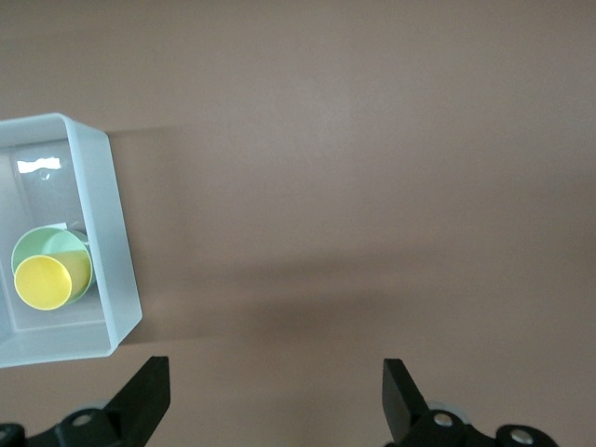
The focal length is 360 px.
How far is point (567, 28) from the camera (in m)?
0.501
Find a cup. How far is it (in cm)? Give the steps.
Pixel: (43, 282)
Edges: (50, 254), (57, 307)
Size in pixels = √((57 - 50)² + (307 - 254)²) = 53 px
True size ≈ 7.5 cm
Distance from the camera = focal length × true size / size in pixels = 360 × 7.5 / 53 = 50.9 cm
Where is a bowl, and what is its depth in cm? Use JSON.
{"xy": [45, 243], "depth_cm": 54.6}
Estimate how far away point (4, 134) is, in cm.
48.8
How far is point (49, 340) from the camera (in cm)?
55.5
